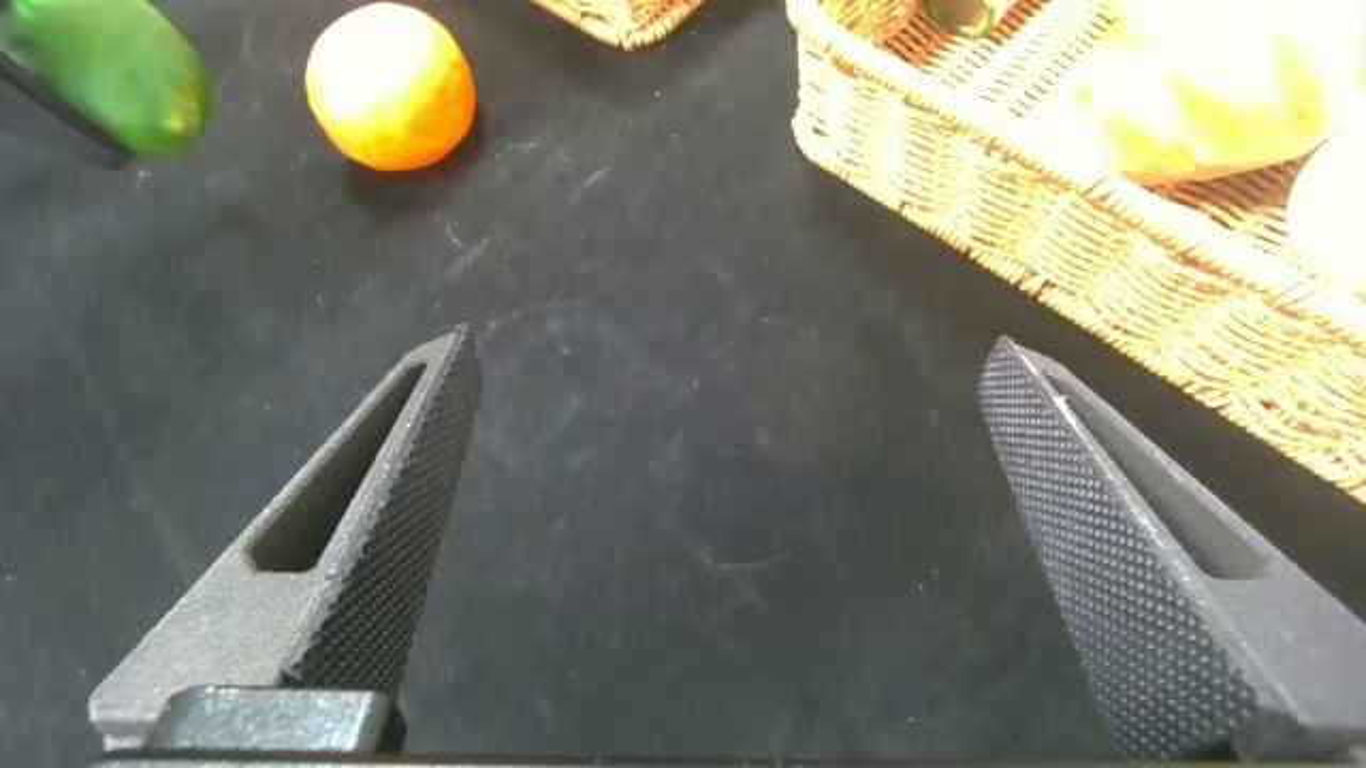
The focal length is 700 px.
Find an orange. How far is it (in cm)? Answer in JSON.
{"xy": [389, 86], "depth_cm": 30.1}
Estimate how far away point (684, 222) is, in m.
0.300
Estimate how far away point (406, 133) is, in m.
0.311
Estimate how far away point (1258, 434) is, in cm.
22.4
